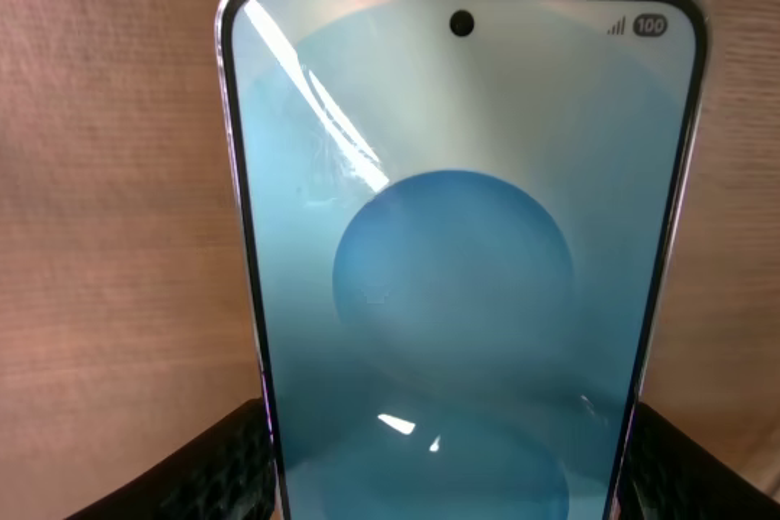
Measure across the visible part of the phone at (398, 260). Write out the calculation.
True size ≈ 7.1 cm
Endpoints: (249, 260), (666, 260)
Size in pixels = 666 - 249 = 417 px
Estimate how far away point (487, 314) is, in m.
0.083
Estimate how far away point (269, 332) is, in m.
0.084
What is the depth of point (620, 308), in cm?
8.2
